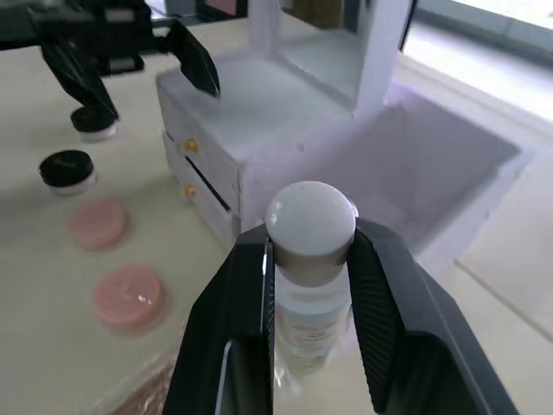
range to the short bottle at pixel (310, 286) (centimeters):
9.9
the surface at (270, 92) distance from the short bottle at pixel (310, 286) (centimeters):
26.2
depth order the surface at (385, 291) vs the surface at (163, 111) - farther:
surface at (163, 111)
camera-to-surface at (429, 77) distance (centimeters):
66.7
